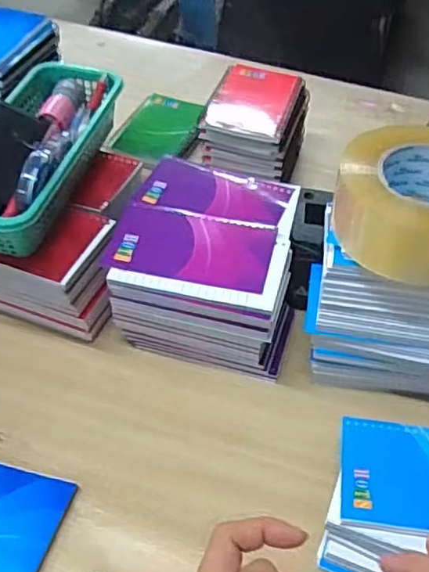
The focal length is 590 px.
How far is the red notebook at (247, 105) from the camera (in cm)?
64.9
